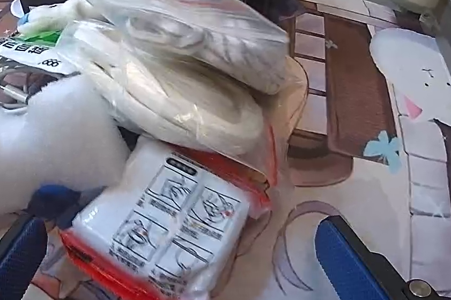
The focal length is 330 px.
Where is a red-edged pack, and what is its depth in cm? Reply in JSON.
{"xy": [165, 233], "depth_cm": 10.3}
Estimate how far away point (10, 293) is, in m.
0.076
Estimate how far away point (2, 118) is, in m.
0.114
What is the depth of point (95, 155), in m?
0.108
